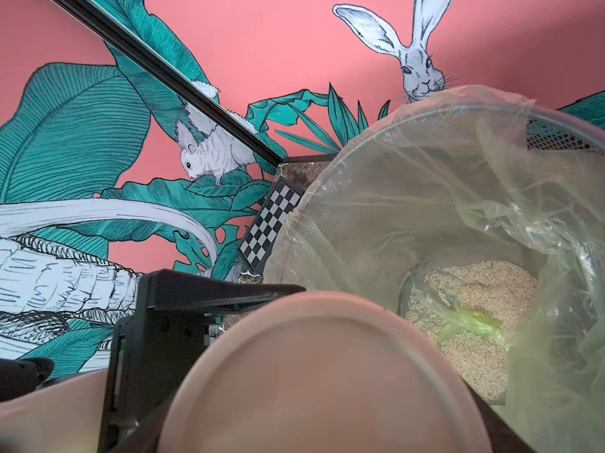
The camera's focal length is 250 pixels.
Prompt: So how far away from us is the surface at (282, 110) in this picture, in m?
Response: 0.611 m.

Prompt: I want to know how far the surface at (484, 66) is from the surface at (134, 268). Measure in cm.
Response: 78.1 cm.

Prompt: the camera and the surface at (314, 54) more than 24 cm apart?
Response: Yes.

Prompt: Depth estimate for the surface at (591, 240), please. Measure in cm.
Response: 16.2 cm.

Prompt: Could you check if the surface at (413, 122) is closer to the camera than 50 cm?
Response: Yes.

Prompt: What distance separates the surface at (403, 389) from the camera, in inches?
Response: 2.5 in.

